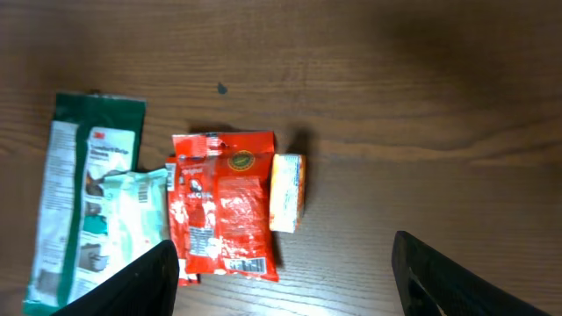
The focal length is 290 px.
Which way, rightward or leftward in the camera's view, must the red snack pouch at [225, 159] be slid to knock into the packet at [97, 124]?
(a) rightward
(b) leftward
(b)
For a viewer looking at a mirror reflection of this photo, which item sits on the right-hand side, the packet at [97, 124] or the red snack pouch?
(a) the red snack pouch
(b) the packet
(b)
